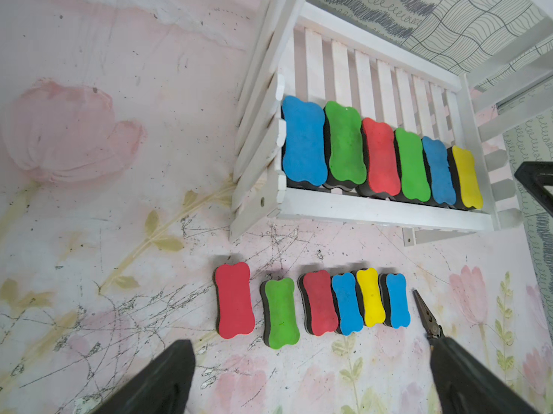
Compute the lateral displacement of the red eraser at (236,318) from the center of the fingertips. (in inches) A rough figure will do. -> left by 3
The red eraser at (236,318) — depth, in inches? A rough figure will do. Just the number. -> 10
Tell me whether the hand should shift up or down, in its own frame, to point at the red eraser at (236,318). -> down
